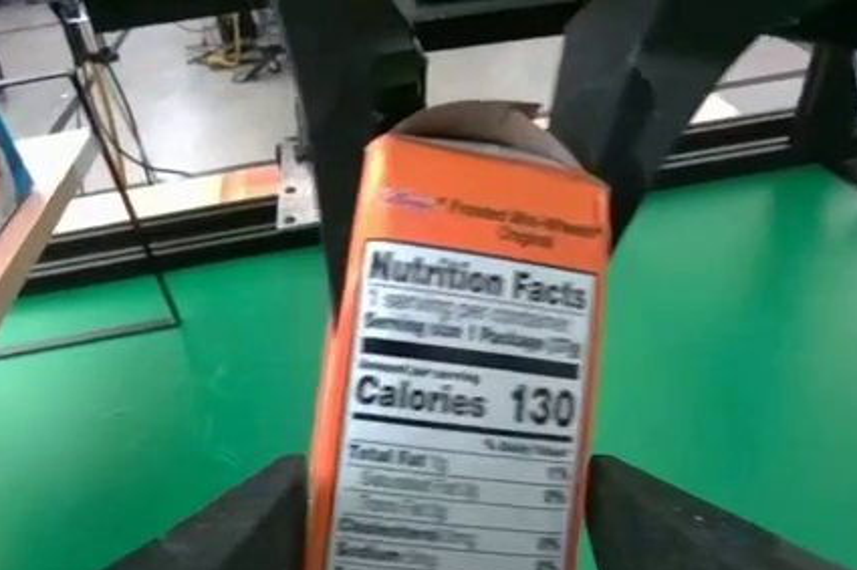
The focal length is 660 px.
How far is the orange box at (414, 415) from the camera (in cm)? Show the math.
Real size ≈ 3.9 cm
Edges: (319, 406), (590, 432)
Apparent size = √((590 − 319)² + (432 − 406)²) = 272 px
Depth = focal length × real size / apparent size = 660 × 3.9 / 272 = 9.5 cm
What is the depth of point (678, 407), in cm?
35.6
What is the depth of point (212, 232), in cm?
54.9
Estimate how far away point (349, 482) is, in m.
0.088
